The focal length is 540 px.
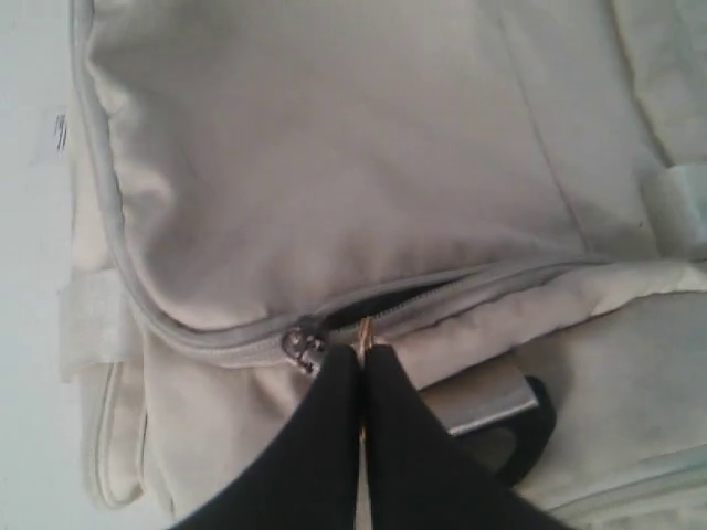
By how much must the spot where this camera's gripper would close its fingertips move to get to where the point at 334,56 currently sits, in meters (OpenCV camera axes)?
(-0.011, -0.128, 0.165)

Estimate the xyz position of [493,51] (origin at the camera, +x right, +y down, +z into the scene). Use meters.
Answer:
(0.078, -0.104, 0.302)

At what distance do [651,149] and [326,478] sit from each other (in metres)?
0.291

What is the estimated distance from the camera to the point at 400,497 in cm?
6.5

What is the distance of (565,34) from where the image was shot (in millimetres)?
315

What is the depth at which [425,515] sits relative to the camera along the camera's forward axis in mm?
61

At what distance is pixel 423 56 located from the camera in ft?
0.966

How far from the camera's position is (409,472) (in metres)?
0.071

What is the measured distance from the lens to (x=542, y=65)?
0.305 m

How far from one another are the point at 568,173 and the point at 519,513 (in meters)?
0.250

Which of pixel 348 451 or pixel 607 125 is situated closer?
pixel 348 451

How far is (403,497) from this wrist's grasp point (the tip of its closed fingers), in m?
0.055

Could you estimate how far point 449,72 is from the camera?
29.3 centimetres

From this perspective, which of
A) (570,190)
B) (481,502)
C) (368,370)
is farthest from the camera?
(570,190)

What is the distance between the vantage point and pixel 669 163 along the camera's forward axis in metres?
0.294

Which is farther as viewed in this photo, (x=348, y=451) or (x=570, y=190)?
(x=570, y=190)

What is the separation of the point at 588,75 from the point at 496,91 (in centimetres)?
5.8

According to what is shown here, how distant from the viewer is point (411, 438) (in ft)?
0.261

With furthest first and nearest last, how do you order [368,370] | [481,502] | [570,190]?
[570,190], [368,370], [481,502]

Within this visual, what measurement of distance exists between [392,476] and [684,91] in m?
0.326

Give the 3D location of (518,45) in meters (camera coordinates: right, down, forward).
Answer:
(0.094, -0.109, 0.307)

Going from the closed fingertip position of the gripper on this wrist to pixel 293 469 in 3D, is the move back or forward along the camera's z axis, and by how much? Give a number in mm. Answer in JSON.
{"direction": "back", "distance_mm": 48}

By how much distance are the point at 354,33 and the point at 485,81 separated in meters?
0.075

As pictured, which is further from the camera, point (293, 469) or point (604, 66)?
point (604, 66)

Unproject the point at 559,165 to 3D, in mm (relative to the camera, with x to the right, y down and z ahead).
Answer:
(108, -39, 285)
